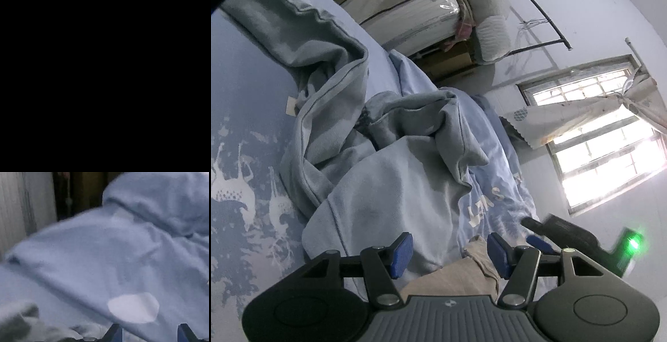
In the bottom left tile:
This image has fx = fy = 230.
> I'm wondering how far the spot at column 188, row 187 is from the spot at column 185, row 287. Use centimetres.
33.1 centimetres
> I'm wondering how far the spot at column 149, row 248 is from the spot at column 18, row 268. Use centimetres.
33.7 centimetres
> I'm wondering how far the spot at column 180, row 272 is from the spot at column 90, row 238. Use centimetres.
25.7 centimetres
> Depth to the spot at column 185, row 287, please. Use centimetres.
42.9 centimetres
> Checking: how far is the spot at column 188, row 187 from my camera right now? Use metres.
0.616 metres
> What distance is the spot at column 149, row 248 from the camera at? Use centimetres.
53.5 centimetres
